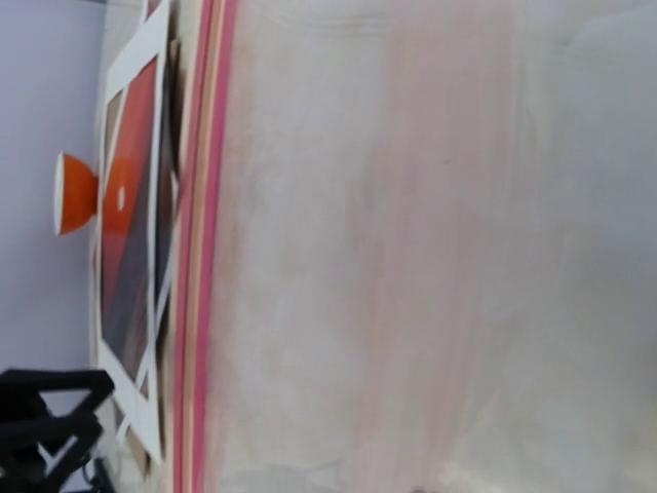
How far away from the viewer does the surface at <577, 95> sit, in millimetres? I'd say 119 millimetres.
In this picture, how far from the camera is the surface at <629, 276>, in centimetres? Looks like 10.8 centimetres.
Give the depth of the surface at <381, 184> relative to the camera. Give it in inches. Estimated at 7.2 inches.
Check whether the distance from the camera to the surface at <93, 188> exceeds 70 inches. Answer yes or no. No
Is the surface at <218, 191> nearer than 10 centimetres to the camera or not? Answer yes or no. No
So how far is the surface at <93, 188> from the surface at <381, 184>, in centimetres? About 60.3 centimetres, straight-line.
